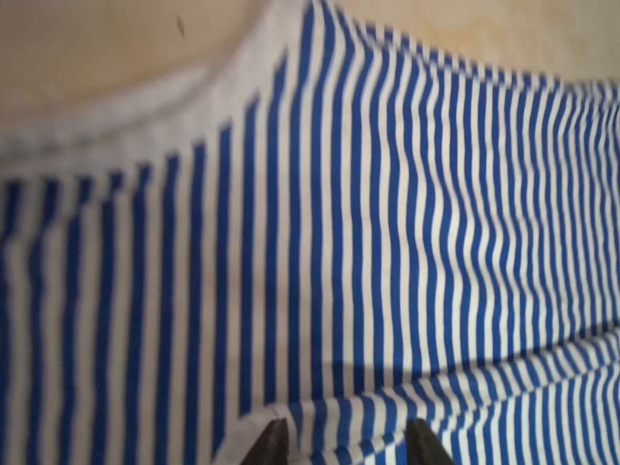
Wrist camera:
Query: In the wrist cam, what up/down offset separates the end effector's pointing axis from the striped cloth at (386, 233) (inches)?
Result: up: 1.4in
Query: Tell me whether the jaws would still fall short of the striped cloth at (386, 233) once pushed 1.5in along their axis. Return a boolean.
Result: true
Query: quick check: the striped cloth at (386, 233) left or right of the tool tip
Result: right
